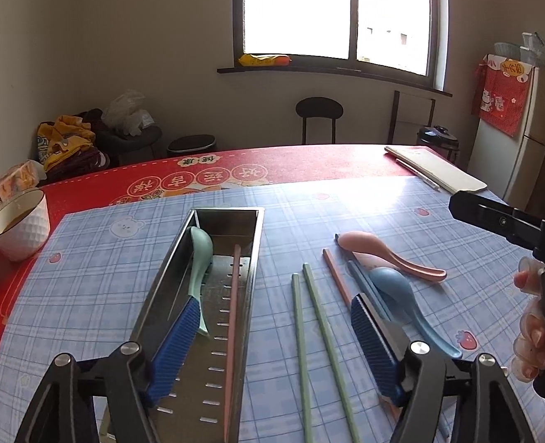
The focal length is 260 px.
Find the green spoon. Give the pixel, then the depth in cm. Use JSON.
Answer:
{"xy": [201, 261], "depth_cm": 26.8}

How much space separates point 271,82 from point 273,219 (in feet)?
3.462

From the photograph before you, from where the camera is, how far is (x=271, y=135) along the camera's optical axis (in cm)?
131.1

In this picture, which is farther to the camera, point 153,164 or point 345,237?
point 153,164

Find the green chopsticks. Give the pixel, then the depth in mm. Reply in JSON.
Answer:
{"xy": [328, 334], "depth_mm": 211}

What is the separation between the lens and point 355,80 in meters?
1.224

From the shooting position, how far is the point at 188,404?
6.22 inches

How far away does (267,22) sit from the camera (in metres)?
1.081

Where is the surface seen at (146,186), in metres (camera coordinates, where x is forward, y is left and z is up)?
(0.468, 0.255, 0.072)

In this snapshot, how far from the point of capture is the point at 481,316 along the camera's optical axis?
0.686ft

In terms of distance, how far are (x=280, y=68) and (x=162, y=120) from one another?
0.643m

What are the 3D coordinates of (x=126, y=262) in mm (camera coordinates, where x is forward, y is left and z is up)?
(292, 192, -52)

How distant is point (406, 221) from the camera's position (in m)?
0.366

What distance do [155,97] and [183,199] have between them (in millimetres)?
966

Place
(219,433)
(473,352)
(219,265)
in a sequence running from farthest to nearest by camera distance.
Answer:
(219,265) → (473,352) → (219,433)

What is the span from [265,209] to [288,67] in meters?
1.046

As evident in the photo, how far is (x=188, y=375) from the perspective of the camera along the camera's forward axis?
0.592 feet

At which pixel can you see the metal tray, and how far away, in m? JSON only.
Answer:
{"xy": [250, 286], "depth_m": 0.217}

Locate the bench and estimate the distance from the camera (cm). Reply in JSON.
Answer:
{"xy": [234, 170], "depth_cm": 51.5}

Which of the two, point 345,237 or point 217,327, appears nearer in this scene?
point 217,327

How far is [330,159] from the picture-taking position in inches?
22.42
